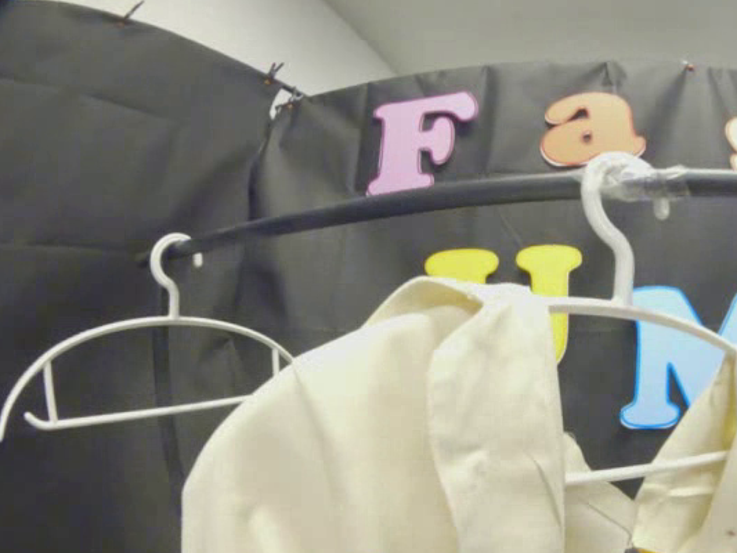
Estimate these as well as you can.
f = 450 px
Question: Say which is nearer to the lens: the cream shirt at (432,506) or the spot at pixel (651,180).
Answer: cream shirt at (432,506)

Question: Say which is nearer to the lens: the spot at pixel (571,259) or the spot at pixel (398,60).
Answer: spot at pixel (571,259)

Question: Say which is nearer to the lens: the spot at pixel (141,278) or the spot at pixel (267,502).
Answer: spot at pixel (267,502)

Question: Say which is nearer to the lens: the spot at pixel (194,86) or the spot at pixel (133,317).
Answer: spot at pixel (133,317)

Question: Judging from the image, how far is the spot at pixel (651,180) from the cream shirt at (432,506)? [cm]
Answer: 22.9

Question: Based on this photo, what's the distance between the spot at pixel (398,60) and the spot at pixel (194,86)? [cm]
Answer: 197.1

